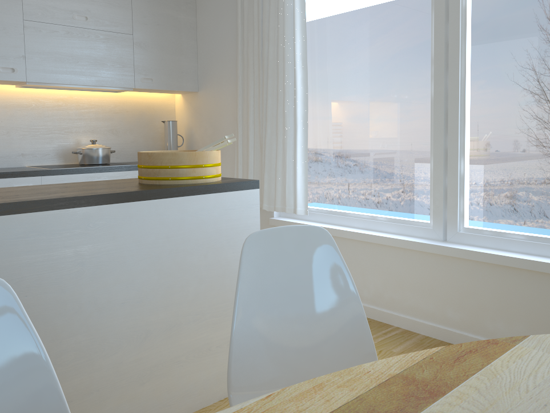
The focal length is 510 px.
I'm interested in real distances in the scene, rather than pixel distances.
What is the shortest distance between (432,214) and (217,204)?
1.37 meters

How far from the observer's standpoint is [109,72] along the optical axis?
12.6ft

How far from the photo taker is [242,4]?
12.3 feet

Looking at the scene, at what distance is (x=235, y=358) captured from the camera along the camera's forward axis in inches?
49.9

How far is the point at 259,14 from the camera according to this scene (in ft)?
11.8

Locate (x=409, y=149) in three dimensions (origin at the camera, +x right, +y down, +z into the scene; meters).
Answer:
(0.80, -0.34, 2.99)

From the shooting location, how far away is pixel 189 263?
2.10 meters

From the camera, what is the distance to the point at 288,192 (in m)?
3.51

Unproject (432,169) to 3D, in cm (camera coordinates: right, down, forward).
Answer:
(90, -21, 288)

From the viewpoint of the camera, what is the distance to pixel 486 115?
2.62 meters

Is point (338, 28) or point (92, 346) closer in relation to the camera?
point (92, 346)

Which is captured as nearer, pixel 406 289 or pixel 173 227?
pixel 173 227

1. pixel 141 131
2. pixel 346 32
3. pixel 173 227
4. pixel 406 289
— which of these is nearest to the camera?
pixel 173 227

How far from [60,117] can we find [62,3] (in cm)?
89

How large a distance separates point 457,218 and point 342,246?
81 cm

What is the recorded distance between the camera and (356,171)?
3.30m

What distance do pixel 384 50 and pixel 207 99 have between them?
1779 millimetres

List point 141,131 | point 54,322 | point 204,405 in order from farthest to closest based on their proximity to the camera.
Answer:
point 141,131, point 204,405, point 54,322

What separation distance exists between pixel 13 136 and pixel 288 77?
2.11 metres

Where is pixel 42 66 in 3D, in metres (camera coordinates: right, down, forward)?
(-1.63, -0.98, 3.50)

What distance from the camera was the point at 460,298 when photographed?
2753 mm

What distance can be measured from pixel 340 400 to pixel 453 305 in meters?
2.17

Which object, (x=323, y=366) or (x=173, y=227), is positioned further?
(x=173, y=227)
